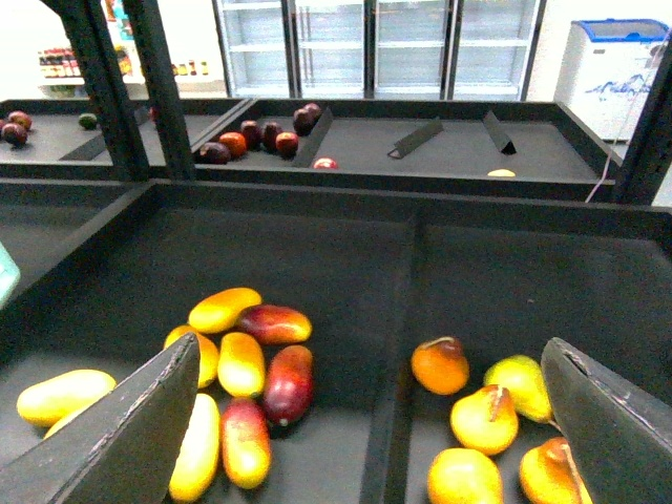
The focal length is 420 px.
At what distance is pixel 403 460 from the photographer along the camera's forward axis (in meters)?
0.49

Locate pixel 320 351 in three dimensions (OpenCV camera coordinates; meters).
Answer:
(-0.024, 0.147, 0.654)

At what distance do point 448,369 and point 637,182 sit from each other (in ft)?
2.20

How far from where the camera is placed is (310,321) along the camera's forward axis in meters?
0.71

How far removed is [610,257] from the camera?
83.8cm

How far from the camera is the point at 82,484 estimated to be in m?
0.06

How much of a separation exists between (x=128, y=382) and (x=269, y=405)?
1.573 feet

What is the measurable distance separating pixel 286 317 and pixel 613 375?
0.60 metres

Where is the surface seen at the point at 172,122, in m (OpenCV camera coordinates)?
(-0.395, -0.326, 1.005)

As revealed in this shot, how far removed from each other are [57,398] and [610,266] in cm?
95.7

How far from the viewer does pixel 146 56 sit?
912 mm

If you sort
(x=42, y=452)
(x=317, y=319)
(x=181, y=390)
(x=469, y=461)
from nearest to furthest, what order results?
1. (x=42, y=452)
2. (x=181, y=390)
3. (x=469, y=461)
4. (x=317, y=319)

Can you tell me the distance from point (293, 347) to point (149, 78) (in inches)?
28.55

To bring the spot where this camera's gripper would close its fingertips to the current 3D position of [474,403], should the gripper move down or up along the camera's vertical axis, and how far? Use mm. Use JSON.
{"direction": "down", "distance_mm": 153}

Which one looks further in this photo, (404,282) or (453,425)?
(404,282)

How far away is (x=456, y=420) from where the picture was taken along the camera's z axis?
496 mm

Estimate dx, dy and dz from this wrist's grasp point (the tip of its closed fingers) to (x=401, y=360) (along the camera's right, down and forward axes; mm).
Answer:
(82, 120, 476)

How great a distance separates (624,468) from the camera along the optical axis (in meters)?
0.08

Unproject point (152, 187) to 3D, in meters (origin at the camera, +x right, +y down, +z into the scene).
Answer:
(-0.452, -0.171, 1.025)

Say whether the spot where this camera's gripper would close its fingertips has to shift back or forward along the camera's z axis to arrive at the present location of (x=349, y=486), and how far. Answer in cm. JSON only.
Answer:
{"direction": "forward", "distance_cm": 37.1}

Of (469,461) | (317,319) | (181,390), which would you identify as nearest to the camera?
(181,390)

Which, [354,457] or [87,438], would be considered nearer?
[87,438]

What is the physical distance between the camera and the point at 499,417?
0.48 m

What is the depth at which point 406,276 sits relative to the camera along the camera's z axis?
0.76 meters

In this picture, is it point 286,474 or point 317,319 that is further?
point 317,319

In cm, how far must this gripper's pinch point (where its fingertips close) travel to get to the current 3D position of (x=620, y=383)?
5.1

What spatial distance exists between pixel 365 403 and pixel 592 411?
508mm
